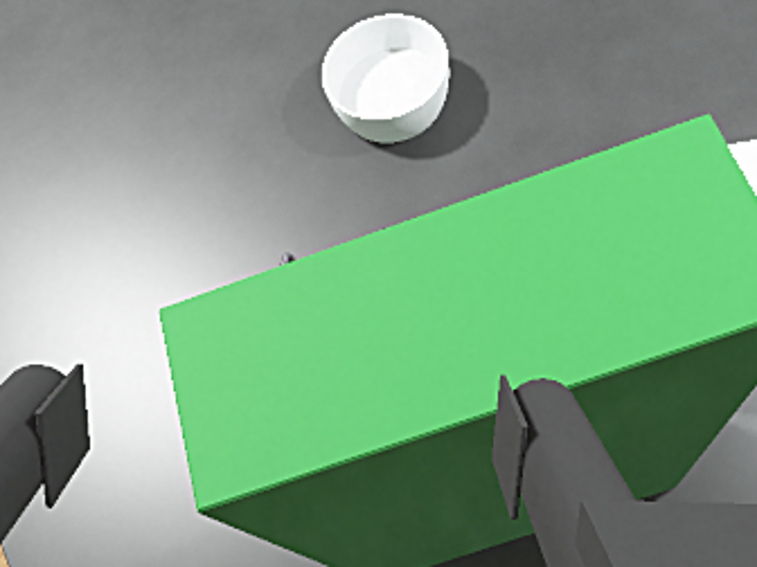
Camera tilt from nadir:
27 degrees
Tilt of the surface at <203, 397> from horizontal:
0 degrees
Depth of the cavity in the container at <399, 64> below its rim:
26 mm
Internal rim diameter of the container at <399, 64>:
76 mm
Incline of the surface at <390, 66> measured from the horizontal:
0 degrees
